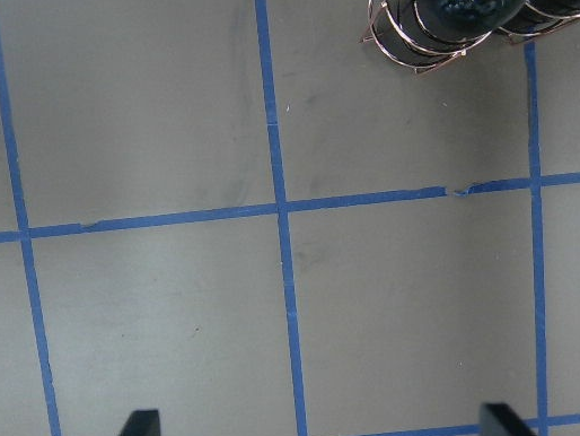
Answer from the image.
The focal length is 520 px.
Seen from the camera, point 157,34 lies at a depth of 18.5in.
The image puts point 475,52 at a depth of 18.6in.
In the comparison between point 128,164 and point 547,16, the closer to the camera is point 547,16.
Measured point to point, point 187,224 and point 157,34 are 6.9in apart.
